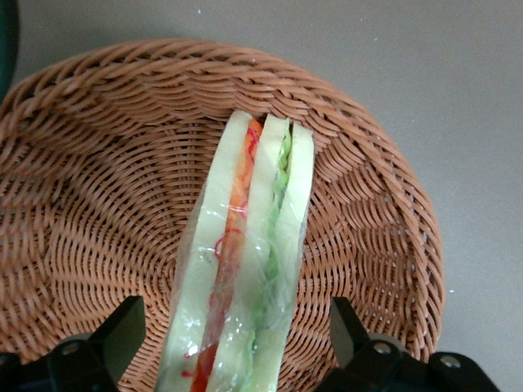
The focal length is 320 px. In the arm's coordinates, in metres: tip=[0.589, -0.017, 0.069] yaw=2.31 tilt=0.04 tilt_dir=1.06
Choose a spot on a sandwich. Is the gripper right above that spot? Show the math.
Sandwich: pixel (245, 269)
Spot straight below the gripper: (240, 301)
Gap right in the image ≈ 0.004 m
Gap up in the image ≈ 0.029 m
Image right, in the arm's axes = (cos(yaw), sin(yaw)) = (cos(2.31), sin(2.31)) = (-0.674, 0.739)
Image up, in the arm's axes = (-sin(yaw), cos(yaw)) = (-0.739, -0.674)
Move = gap right × image right + gap up × image up = 0.004 × (-0.674, 0.739) + 0.029 × (-0.739, -0.674) = (-0.024, -0.017) m
Target = tip + move = (0.589, -0.017) + (-0.024, -0.017) = (0.565, -0.034) m
Length of the move = √((-0.024)² + (-0.017)²) = 0.029 m
Lined up (within 0.02 m)? 0.029 ≥ 0.02, so no
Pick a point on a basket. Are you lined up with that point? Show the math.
Basket: pixel (97, 180)
Spot straight below the gripper: (240, 301)
Gap right in the image ≈ -0.095 m
Gap up in the image ≈ 0.057 m
Image right, in the arm's axes = (cos(yaw), sin(yaw)) = (cos(2.31), sin(2.31)) = (-0.674, 0.739)
Image up, in the arm's axes = (-sin(yaw), cos(yaw)) = (-0.739, -0.674)
Move = gap right × image right + gap up × image up = -0.095 × (-0.674, 0.739) + 0.057 × (-0.739, -0.674) = (0.022, -0.109) m
Target = tip + move = (0.589, -0.017) + (0.022, -0.109) = (0.611, -0.126) m
Length of the move = √(0.022² + (-0.109)²) = 0.111 m
Lined up (within 0.02 m)? 0.111 ≥ 0.02, so no
